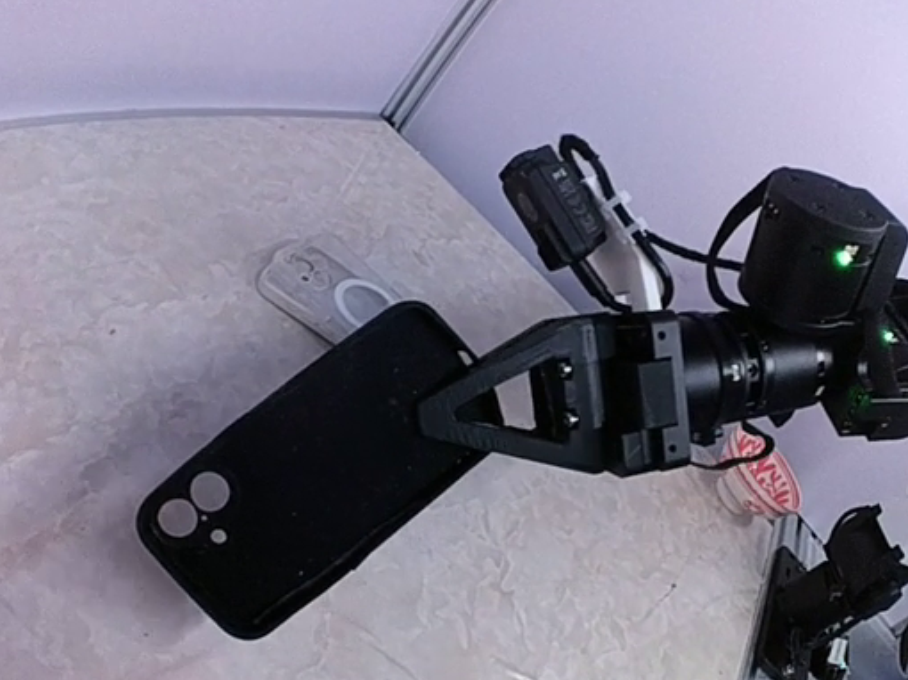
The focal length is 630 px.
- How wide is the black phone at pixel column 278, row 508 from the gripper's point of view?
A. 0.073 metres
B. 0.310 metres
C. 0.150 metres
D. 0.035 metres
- A
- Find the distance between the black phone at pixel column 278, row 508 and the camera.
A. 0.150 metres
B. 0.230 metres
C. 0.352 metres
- B
